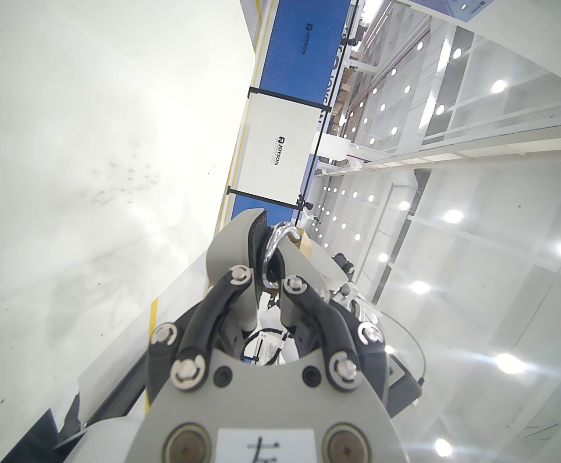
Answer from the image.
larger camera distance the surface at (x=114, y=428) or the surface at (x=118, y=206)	The surface at (x=114, y=428)
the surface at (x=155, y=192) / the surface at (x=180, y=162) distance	7.7 centimetres
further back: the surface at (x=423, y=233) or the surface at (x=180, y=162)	The surface at (x=423, y=233)
